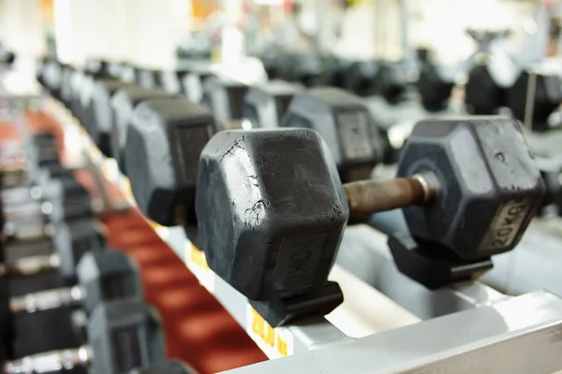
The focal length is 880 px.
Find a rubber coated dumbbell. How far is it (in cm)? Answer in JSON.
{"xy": [314, 204], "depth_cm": 71.7}
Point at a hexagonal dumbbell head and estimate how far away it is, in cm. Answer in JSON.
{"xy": [269, 211], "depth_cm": 69.8}
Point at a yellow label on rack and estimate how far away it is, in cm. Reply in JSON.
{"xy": [269, 336], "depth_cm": 80.3}
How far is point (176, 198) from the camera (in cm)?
91.1
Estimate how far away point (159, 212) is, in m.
0.931
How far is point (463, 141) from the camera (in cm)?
80.7
